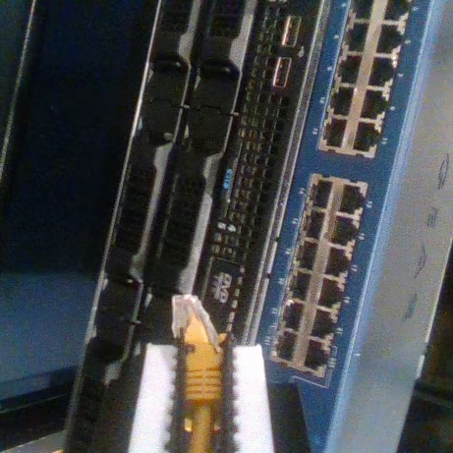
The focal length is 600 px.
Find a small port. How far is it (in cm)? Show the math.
Pixel: (282, 72)
Edge pixels: (279, 86), (285, 57)
Span in pixels = sqrt((285 - 279)**2 + (86 - 57)**2) = 30 px
True span ~ 1.3 cm
Distance from the camera = focal length * true span / span in pixels = 600 * 1.3 / 30 = 26.0 cm
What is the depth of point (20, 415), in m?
0.443
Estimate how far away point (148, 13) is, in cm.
30.8
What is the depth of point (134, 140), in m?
0.307
